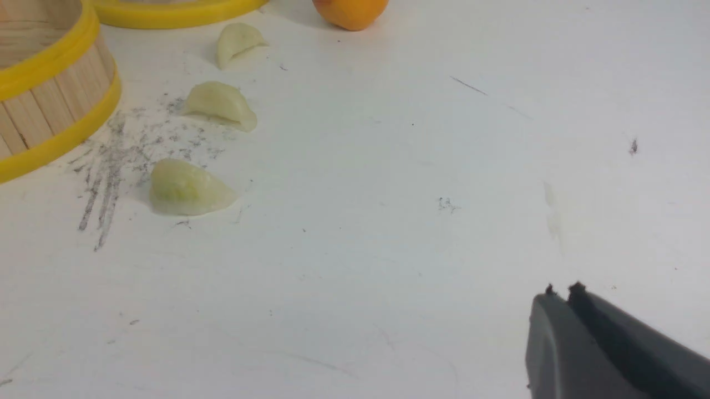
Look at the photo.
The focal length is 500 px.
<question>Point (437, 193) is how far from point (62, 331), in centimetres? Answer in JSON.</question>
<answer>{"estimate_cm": 22.5}</answer>
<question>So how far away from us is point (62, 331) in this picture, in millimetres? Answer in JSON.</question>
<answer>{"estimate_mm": 255}</answer>
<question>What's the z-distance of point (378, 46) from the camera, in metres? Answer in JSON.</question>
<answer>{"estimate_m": 0.476}</answer>
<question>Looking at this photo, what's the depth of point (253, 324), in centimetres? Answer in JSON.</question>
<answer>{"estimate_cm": 25.8}</answer>
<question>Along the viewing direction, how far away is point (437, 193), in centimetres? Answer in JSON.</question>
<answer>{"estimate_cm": 32.9}</answer>
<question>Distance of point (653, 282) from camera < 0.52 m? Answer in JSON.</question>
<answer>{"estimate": true}</answer>
